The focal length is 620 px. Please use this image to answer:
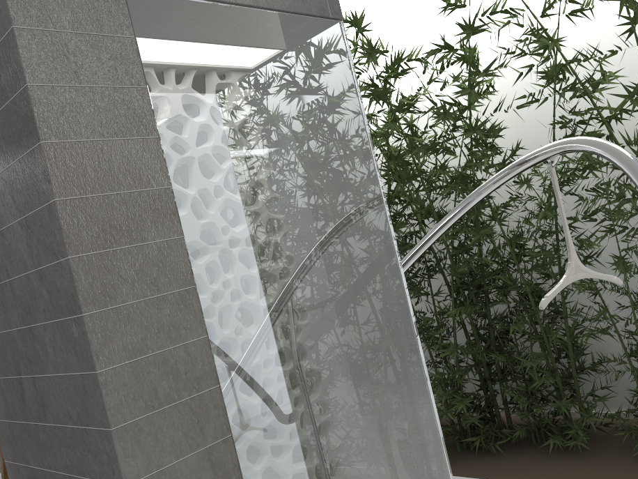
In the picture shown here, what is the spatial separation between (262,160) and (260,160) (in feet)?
0.04

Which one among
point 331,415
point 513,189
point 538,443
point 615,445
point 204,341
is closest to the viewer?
point 204,341

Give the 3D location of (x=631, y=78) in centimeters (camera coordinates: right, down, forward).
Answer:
(216, -111, 430)

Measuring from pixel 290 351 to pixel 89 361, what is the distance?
1.96ft

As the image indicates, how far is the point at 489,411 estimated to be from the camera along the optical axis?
4813 mm

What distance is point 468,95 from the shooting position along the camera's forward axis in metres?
4.13

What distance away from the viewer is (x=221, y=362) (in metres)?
1.63

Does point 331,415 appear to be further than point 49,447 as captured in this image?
Yes

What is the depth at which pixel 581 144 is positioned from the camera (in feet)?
7.47

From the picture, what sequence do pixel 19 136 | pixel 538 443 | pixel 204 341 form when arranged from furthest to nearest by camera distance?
pixel 538 443 → pixel 204 341 → pixel 19 136

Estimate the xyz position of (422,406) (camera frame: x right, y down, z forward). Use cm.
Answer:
(37, 59, 219)

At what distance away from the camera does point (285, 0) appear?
6.75 ft

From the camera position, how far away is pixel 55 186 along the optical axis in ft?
4.58

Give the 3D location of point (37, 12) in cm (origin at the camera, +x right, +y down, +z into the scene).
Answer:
(-65, -53, 144)

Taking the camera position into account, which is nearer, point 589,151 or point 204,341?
point 204,341

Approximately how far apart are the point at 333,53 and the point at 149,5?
73cm

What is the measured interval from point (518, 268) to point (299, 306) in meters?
2.94

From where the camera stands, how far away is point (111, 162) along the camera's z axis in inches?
59.3

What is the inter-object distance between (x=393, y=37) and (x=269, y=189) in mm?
4135

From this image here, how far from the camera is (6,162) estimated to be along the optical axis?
5.06ft

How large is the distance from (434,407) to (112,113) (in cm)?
149

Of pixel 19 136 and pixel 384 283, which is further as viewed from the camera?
pixel 384 283

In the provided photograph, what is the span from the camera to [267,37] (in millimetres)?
1968
